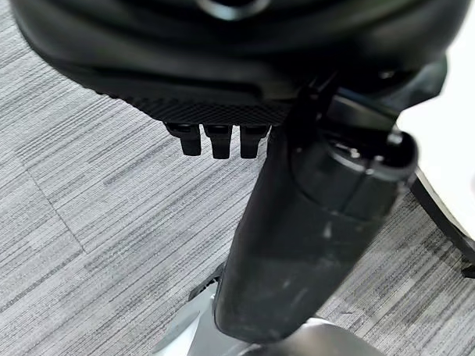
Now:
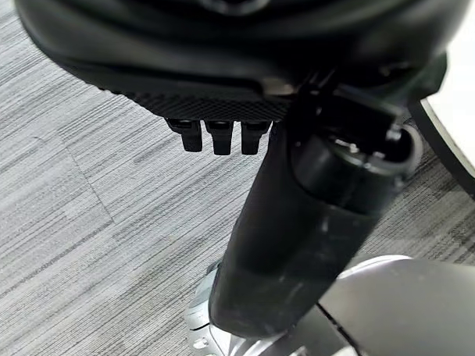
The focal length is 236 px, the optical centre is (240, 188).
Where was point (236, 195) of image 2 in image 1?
[216, 215]
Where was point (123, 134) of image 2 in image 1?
[91, 153]
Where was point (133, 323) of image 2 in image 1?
out of view
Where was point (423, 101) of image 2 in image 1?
hidden
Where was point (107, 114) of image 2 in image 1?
[71, 131]
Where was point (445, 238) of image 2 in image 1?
[419, 249]
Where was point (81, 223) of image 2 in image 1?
[48, 254]
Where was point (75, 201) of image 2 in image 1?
[40, 230]
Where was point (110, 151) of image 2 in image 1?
[77, 172]
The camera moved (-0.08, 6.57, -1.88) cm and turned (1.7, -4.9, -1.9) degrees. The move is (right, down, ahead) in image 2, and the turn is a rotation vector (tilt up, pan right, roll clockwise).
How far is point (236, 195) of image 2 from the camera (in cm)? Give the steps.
Same point in image 1: (216, 215)
Lens distortion: small
Corrected for the turn = (216, 215) rotated by (-1.7, 4.9, 1.9) degrees = (235, 221)
Parallax in y = 221 - 195 = 26 px
Pixels from centre = 221 - 188 = 33 px
Depth = (focal length * move down - pixels from centre * move ahead) / parallax = (236 * 6.57 - 33 * (-1.88)) / 26 = (1550.52 - (-62.04)) / 26 = 1612.56 / 26 = 62.0 cm
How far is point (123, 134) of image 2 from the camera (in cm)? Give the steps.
Same point in image 1: (91, 153)
Lens distortion: small
Corrected for the turn = (91, 153) rotated by (-1.7, 4.9, 1.9) degrees = (119, 157)
Parallax in y = 157 - 134 = 23 px
Pixels from centre = 157 - 188 = -31 px
Depth = (focal length * move down - pixels from centre * move ahead) / parallax = (236 * 6.57 - (-31) * (-1.88)) / 23 = (1550.52 - 58.28) / 23 = 1492.24 / 23 = 64.9 cm
